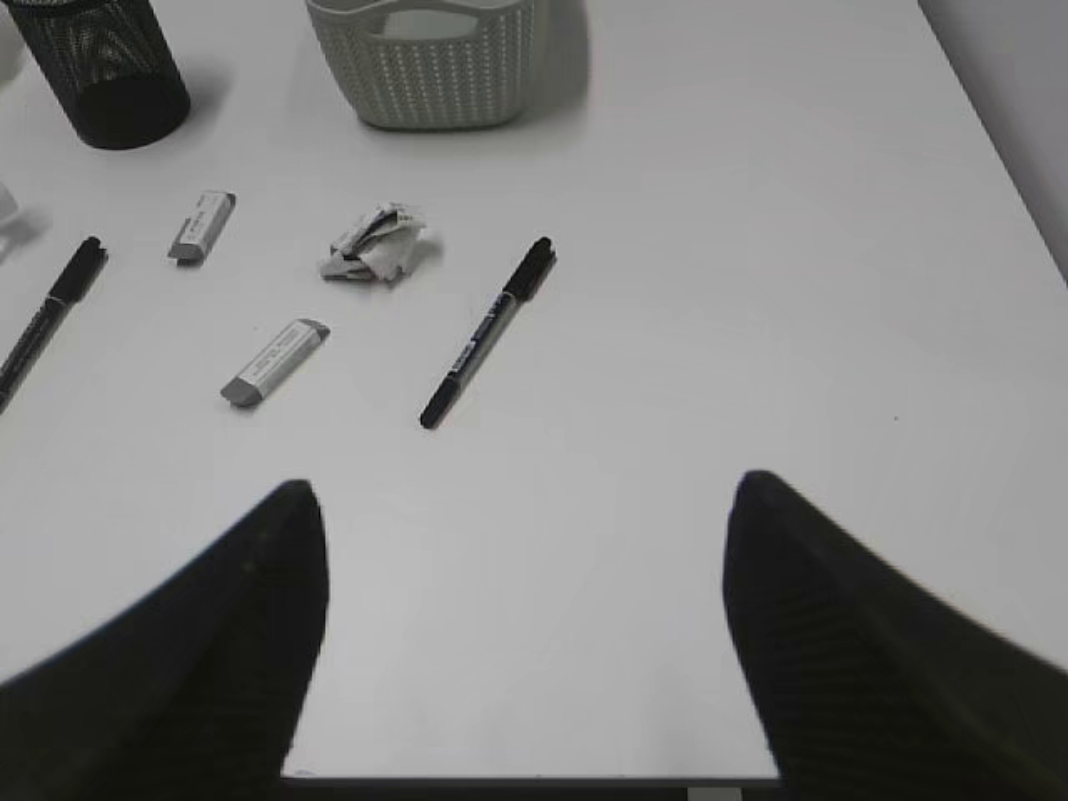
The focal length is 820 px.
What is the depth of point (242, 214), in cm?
50.5
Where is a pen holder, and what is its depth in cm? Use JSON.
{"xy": [102, 50], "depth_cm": 50.2}
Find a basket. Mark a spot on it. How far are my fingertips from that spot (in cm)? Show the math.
Where the fingertips would meet: pixel (529, 541), depth ≈ 12.1 cm
Basket: pixel (421, 65), depth ≈ 49.7 cm
Ahead = object depth − fingertip depth = 49.7 − 12.1 = 37.6 cm
Right of the fingertips ≈ -6.9 cm
Down from the fingertips ≈ -20.9 cm
Distance = √(ahead² + right² + down²) = √(37.6² + (-6.9)² + (-20.9)²) = 43.6 cm
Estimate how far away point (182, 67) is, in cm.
60.5
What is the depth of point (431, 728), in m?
0.320
